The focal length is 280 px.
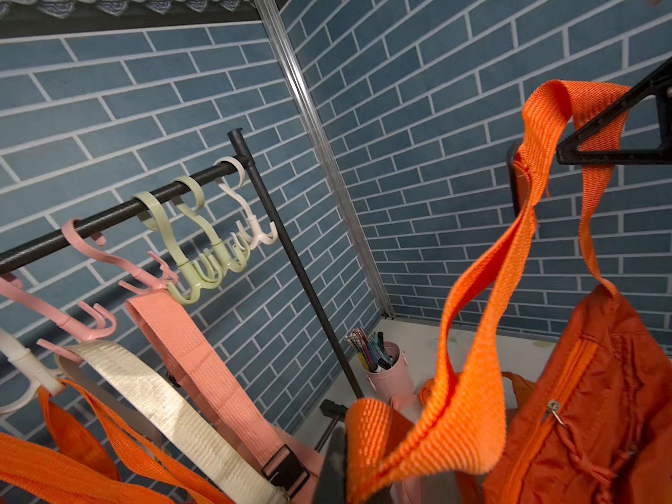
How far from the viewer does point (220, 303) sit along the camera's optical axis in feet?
2.02

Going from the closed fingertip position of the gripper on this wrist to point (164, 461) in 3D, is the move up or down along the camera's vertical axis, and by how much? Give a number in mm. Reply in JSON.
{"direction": "down", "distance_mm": 151}

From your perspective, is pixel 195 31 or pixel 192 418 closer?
pixel 192 418

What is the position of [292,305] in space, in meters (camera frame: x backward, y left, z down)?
(-0.742, 0.114, 0.136)

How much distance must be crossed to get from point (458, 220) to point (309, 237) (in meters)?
0.39

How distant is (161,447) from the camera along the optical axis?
320 millimetres

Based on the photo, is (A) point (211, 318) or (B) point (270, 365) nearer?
(A) point (211, 318)

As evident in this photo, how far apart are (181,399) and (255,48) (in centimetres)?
70.9

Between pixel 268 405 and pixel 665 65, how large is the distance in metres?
0.78

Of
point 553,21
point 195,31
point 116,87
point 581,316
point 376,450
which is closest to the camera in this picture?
point 376,450

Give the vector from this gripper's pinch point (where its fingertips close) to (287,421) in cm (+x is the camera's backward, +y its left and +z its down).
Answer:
(-62.8, 12.9, 35.9)

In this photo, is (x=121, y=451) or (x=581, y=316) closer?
(x=121, y=451)

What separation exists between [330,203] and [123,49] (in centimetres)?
50.8

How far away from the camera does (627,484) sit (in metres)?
0.27

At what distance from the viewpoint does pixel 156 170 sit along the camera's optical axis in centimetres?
54.8

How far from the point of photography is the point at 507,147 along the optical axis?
1.748 ft

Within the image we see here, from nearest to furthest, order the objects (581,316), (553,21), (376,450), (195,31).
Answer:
1. (376,450)
2. (581,316)
3. (553,21)
4. (195,31)

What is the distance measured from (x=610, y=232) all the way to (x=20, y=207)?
95.5 cm

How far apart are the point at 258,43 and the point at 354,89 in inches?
9.75

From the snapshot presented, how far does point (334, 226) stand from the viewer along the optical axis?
85.1cm

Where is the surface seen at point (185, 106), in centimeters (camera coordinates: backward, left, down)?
(-58.8, 29.2, -26.4)

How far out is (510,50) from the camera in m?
0.47

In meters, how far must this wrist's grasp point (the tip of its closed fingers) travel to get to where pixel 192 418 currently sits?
0.28

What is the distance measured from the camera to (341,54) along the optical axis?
2.164 feet

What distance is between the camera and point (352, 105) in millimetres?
703

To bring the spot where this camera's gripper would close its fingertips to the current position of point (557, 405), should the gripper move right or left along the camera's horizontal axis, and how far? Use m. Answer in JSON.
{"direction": "right", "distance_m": 0.268}

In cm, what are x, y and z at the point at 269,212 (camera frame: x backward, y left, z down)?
(-45.9, 10.5, -5.7)
